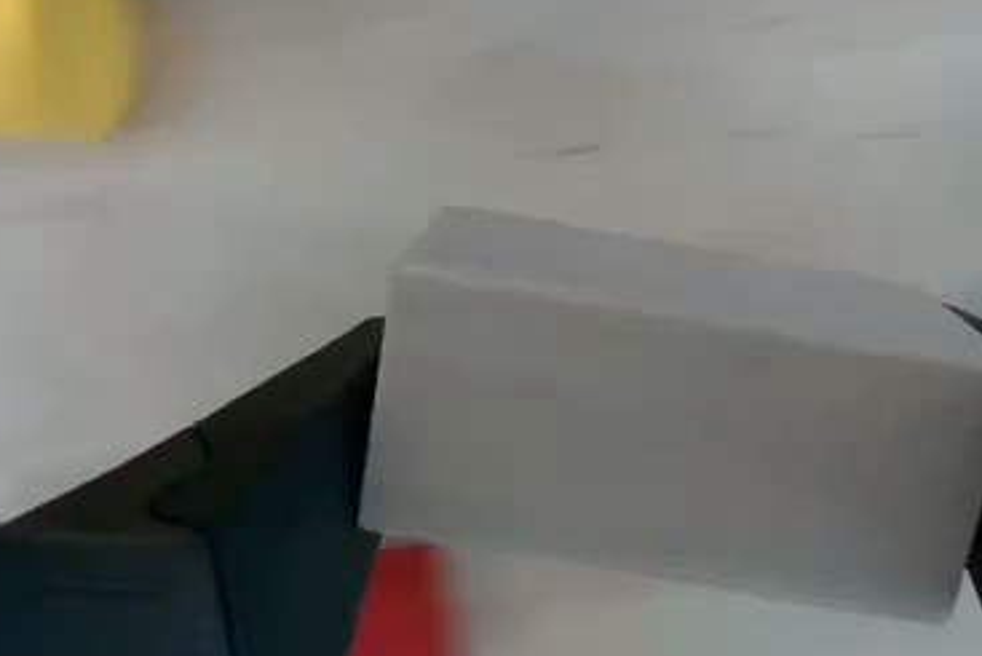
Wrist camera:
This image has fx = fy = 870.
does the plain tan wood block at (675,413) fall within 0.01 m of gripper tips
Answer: no
